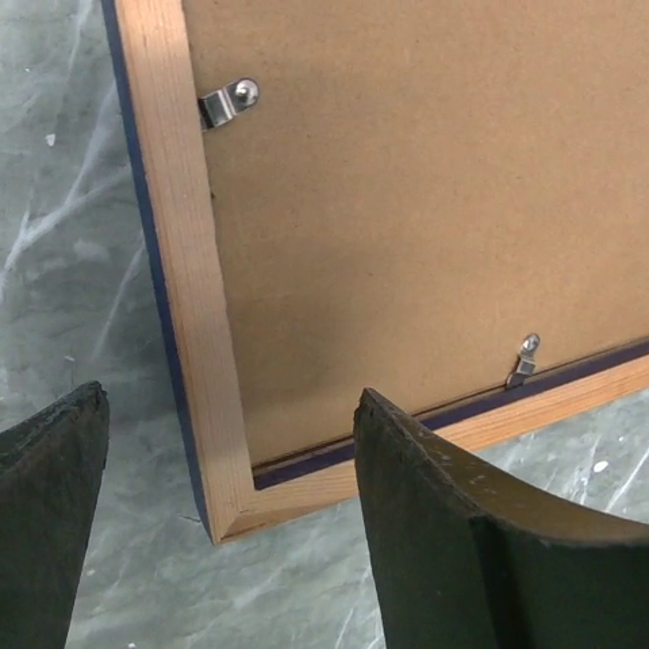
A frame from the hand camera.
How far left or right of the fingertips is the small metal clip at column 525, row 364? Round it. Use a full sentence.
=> Relative to the jaws, the side-to-side position of the small metal clip at column 525, row 364 is 0.10 metres right.
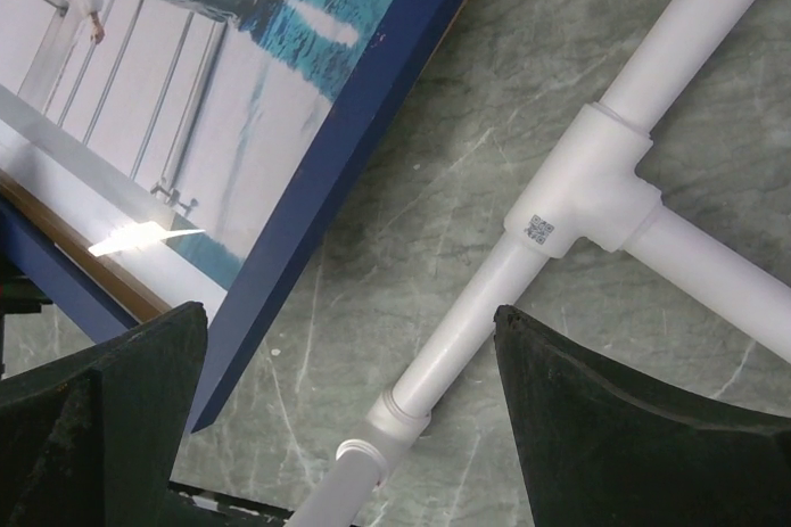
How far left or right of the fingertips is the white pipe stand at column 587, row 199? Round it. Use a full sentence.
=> Relative to the jaws, the side-to-side position of the white pipe stand at column 587, row 199 is 0.10 metres right.
